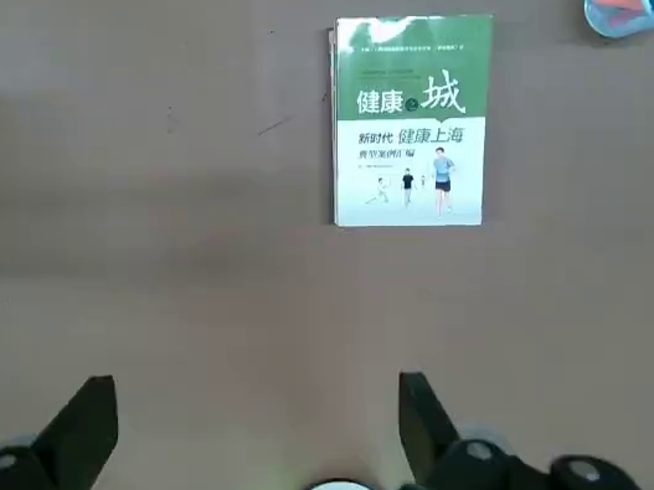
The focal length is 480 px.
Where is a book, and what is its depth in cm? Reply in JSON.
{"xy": [408, 76], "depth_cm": 54.7}
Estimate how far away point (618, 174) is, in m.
0.608
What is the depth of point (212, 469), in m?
0.707
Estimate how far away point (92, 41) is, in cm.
58.7
